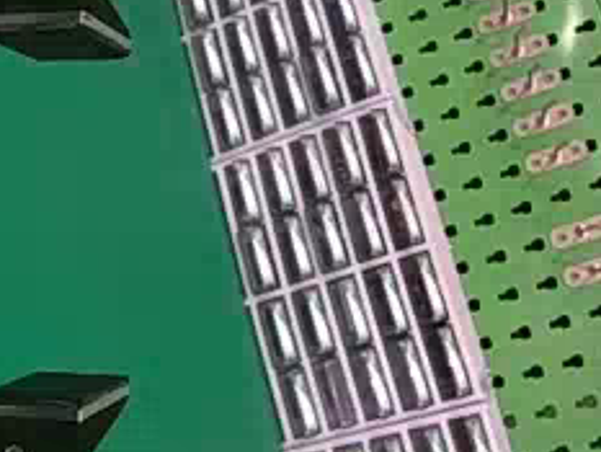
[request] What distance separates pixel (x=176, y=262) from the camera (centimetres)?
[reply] 56.1cm or so.
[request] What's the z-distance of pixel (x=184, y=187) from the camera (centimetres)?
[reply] The camera is 61.1cm from pixel (x=184, y=187).
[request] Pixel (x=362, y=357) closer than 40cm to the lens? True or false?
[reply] false
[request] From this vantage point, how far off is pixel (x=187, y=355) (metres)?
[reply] Close to 0.534m.
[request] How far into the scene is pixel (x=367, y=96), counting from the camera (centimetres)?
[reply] Depth: 60.8cm.
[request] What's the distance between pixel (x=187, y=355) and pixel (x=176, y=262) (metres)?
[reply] About 0.089m apart.
